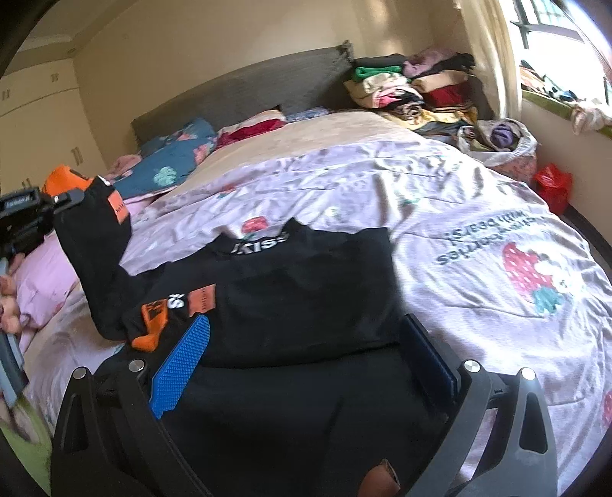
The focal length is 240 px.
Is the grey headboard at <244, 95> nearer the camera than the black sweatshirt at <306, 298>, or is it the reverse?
The black sweatshirt
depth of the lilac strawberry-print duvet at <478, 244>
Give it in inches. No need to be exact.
10 in
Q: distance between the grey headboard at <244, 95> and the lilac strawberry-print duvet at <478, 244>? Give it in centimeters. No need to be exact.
201 cm
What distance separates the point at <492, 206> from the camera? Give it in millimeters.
294 mm
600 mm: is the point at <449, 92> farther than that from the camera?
Yes
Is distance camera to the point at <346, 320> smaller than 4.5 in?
No
